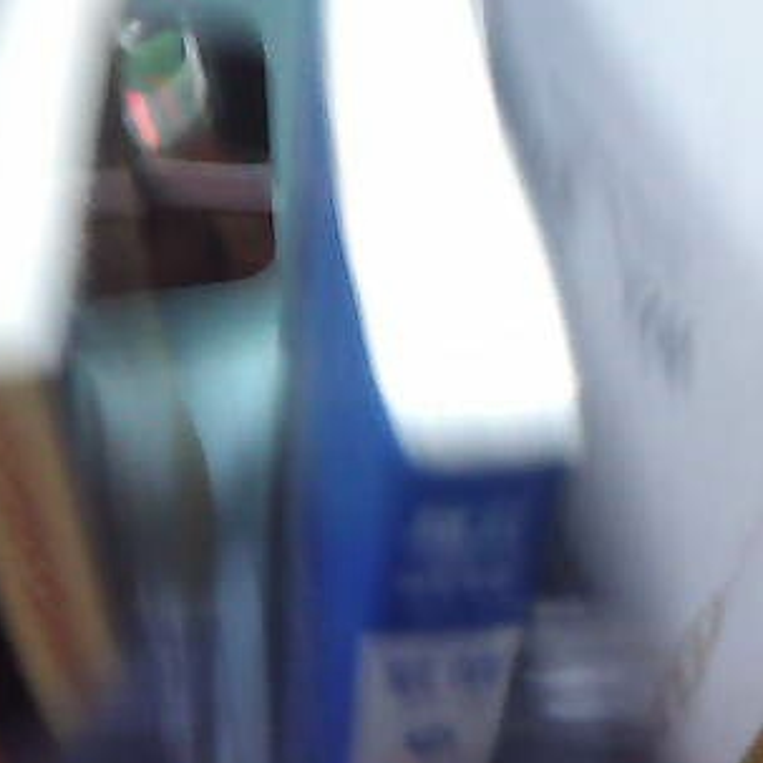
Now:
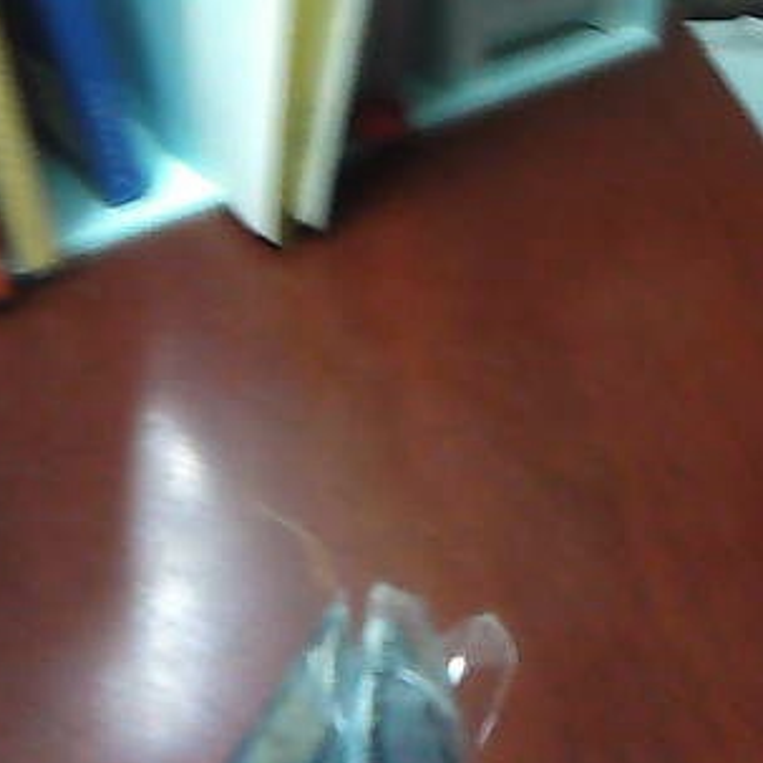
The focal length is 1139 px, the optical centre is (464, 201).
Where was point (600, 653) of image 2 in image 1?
out of view
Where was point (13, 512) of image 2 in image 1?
out of view
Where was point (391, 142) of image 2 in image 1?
out of view
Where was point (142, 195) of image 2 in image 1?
out of view
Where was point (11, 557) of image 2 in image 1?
out of view
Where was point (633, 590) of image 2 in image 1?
out of view
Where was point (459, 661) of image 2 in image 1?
out of view
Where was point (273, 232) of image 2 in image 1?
out of view
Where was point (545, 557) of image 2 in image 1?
out of view
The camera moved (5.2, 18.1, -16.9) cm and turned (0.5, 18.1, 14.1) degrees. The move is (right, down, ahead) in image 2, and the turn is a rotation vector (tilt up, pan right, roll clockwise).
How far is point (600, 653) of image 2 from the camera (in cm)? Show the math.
Same point in image 1: out of view, so can't triangulate
Depth by eye: about 28.1 cm
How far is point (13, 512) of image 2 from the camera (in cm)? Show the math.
Same point in image 1: out of view, so can't triangulate
Depth by eye: about 31.2 cm
